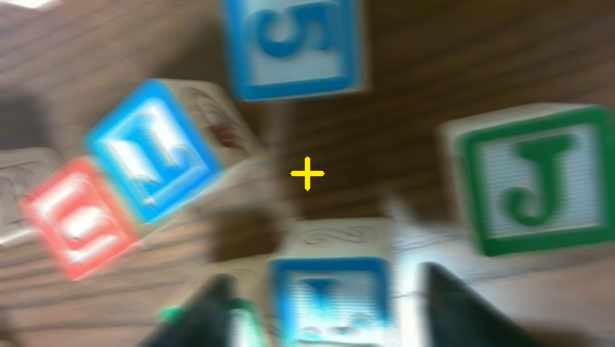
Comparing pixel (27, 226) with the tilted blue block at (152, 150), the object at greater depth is pixel (27, 226).
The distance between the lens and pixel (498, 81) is 101mm.
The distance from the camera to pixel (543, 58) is 97mm.
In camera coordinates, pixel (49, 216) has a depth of 109mm.
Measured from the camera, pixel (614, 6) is 91mm away.
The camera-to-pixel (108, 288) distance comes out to 149mm.
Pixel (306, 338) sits 95mm from the camera.
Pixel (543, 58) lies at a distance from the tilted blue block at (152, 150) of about 112mm.
